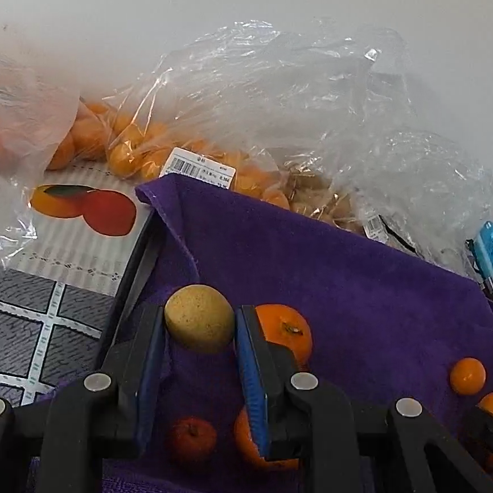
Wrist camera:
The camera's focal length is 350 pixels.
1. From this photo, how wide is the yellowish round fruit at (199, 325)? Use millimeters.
About 23 millimeters.
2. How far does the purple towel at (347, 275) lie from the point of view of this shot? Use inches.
About 10.5 inches.
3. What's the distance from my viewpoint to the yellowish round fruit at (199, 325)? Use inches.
About 4.3 inches.
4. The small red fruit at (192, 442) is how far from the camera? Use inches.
About 4.9 inches.
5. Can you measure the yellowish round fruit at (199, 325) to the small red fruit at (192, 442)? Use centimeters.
About 5.9 centimeters.
